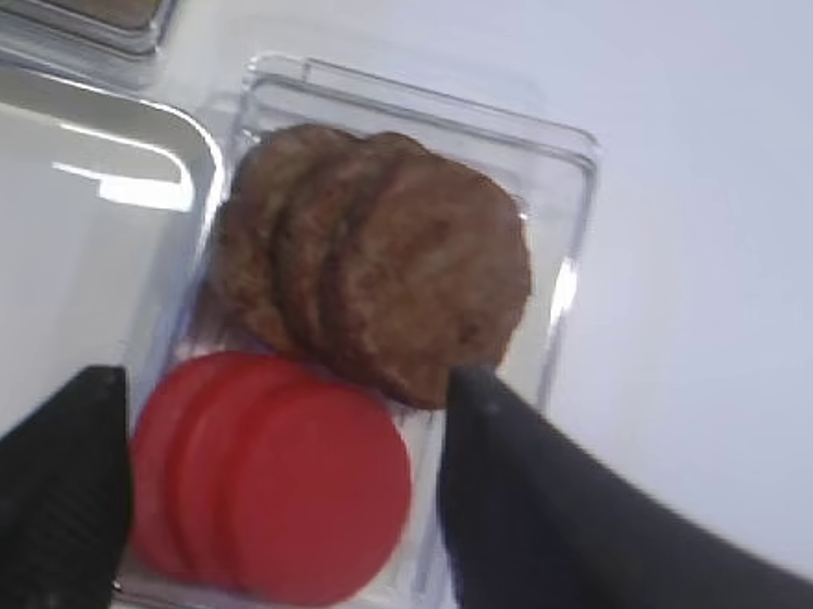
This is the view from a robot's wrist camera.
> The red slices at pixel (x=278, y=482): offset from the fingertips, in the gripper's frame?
Left: 0.3 centimetres; down: 12.0 centimetres; forward: 15.3 centimetres.
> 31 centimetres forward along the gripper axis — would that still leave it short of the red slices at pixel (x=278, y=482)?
No.
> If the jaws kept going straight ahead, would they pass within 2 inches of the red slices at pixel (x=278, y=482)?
No.
